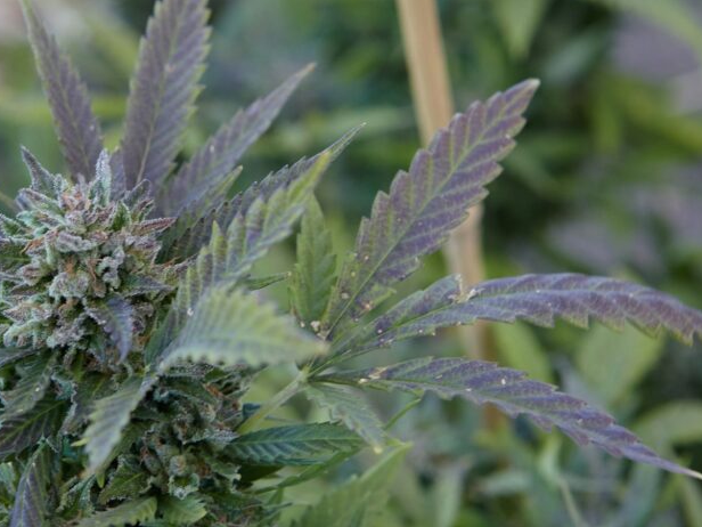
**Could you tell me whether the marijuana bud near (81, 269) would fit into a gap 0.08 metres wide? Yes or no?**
Yes.

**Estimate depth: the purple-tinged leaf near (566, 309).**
Looks like 0.432 metres.

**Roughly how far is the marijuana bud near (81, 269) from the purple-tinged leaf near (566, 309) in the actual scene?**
They're about 0.133 metres apart.

